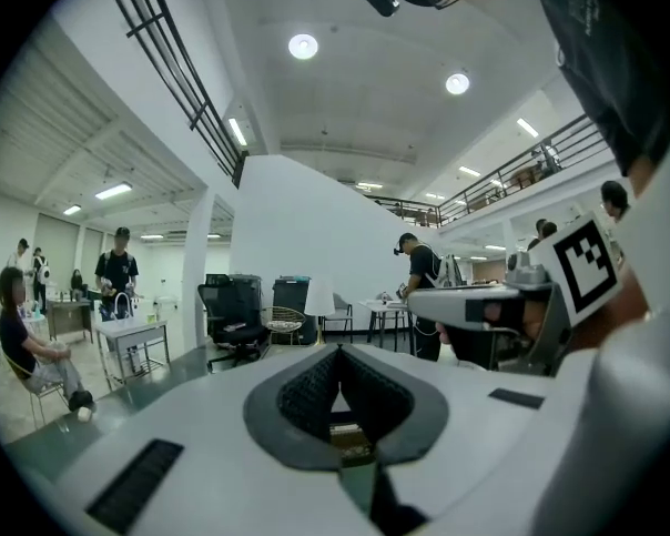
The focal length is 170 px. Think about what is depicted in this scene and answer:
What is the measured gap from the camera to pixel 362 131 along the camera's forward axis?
190.62 inches

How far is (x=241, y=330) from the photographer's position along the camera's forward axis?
1632mm

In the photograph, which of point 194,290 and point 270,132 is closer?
point 194,290

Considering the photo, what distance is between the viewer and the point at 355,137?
5120mm

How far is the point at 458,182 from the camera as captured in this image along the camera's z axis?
6.280 metres

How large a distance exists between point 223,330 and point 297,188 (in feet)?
8.943

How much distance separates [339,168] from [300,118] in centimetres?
285.3

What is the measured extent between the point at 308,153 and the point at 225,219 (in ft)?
13.953

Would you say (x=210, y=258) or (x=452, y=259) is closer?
(x=452, y=259)

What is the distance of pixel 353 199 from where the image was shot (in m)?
3.209

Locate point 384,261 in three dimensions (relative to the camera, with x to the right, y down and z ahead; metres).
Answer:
(0.990, -0.132, 3.282)

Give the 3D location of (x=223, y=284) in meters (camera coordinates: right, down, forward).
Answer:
(-1.424, 0.220, 1.911)

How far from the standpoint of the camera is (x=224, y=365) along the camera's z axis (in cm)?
153.9

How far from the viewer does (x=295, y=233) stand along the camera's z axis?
2977 mm

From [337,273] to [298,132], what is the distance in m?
5.479

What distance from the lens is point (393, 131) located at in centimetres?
468.3

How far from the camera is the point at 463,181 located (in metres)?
6.132

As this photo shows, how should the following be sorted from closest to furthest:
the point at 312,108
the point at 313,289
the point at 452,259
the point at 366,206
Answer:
1. the point at 313,289
2. the point at 452,259
3. the point at 366,206
4. the point at 312,108

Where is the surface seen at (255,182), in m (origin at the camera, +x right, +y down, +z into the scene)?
(-1.580, -1.699, 2.930)

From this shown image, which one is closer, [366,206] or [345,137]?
[366,206]

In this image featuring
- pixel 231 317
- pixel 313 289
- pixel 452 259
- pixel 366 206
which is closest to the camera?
pixel 313 289

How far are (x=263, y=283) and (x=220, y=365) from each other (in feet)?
5.023

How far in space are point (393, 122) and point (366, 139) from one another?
1181 millimetres
